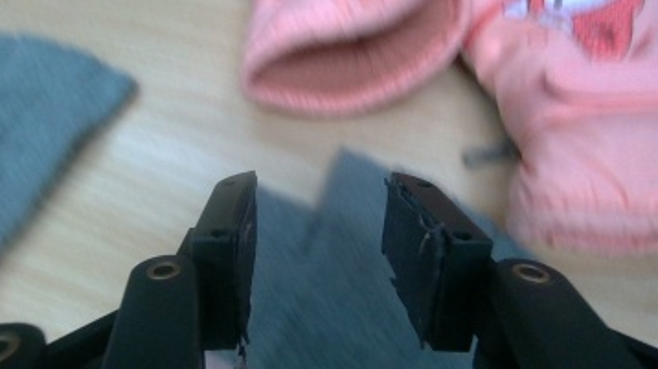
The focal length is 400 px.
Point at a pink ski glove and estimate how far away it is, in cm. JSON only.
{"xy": [357, 30], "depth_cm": 15.1}
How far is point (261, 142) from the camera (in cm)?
18.6
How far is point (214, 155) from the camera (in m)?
0.183
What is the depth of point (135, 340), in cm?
5.3
